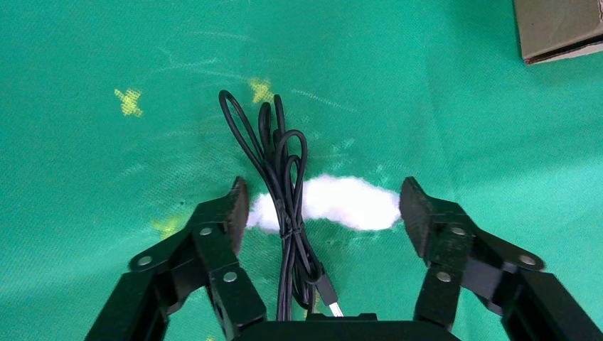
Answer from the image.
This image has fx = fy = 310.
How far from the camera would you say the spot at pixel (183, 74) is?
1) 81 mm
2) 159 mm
2)
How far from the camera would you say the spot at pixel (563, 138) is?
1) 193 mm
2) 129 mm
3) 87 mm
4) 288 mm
1)
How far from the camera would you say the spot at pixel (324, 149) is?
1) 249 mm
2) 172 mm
2)
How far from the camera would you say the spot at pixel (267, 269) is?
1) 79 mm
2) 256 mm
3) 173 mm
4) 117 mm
3)
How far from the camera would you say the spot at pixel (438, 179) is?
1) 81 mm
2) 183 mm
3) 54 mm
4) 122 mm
2)
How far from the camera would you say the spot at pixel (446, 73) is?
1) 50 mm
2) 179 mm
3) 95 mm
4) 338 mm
2)
